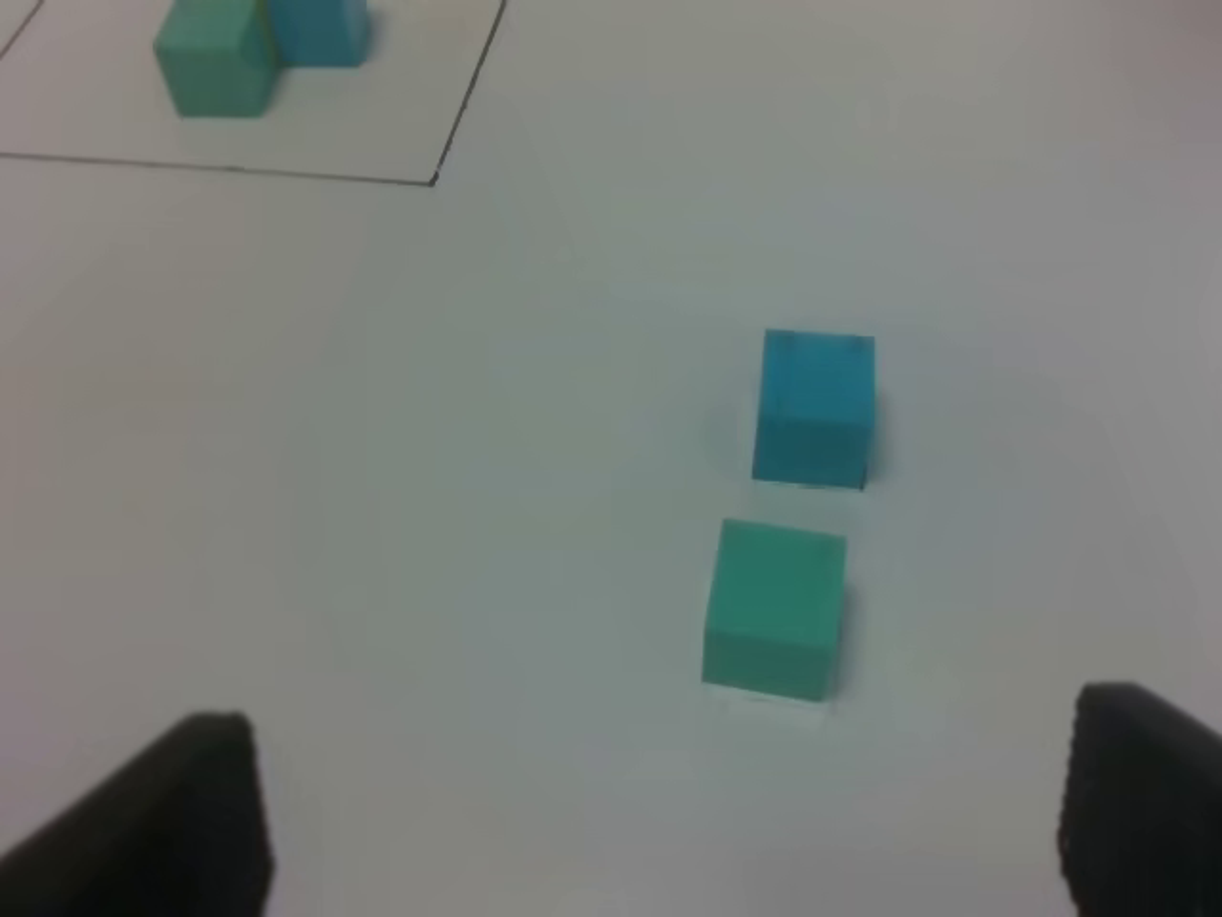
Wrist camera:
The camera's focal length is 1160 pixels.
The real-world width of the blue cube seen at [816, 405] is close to 4 cm.
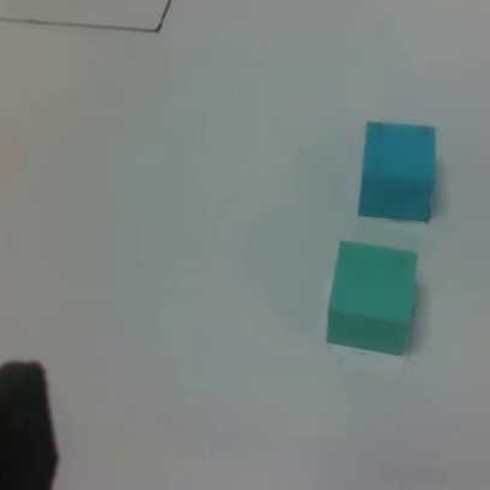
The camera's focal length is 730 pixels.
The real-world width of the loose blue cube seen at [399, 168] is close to 4 cm.
